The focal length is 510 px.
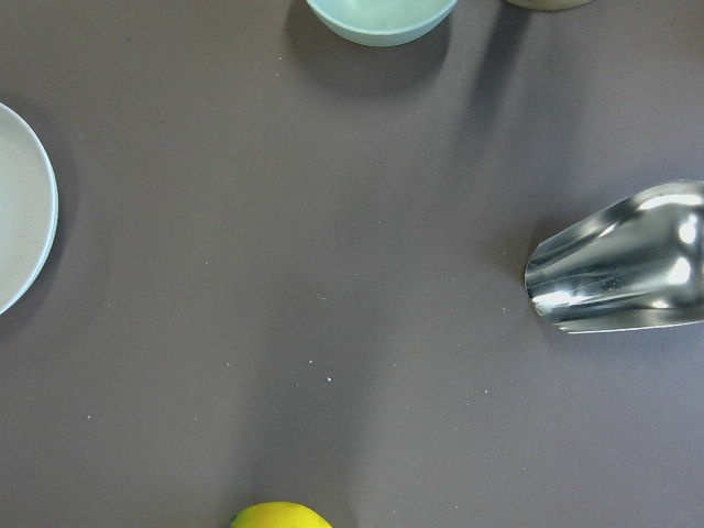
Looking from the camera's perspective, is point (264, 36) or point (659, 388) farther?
point (264, 36)

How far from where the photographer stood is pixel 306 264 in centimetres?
40.4

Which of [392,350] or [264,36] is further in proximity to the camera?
[264,36]

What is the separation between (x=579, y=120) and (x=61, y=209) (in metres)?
0.427

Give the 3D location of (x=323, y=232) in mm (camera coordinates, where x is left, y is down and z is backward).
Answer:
(24, -24, -406)

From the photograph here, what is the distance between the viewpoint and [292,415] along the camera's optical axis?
0.394m

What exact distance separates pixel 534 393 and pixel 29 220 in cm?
42.4

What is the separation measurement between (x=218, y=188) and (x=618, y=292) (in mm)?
317

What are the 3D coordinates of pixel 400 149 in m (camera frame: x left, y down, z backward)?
(-0.038, -0.091, -0.408)

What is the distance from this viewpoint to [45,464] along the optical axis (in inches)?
15.92

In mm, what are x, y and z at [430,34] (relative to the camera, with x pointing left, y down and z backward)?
(-63, -186, -416)

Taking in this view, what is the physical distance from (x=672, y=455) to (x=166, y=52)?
509 mm

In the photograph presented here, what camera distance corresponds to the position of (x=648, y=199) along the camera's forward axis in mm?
366

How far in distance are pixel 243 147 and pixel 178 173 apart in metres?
0.058

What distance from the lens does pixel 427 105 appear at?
41.0cm

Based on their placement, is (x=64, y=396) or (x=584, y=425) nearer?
(x=584, y=425)

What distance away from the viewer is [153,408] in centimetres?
40.3

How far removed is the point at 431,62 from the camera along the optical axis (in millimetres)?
413

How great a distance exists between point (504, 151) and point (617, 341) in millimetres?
168

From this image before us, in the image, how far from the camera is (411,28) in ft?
1.218

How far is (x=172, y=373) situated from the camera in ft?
1.326
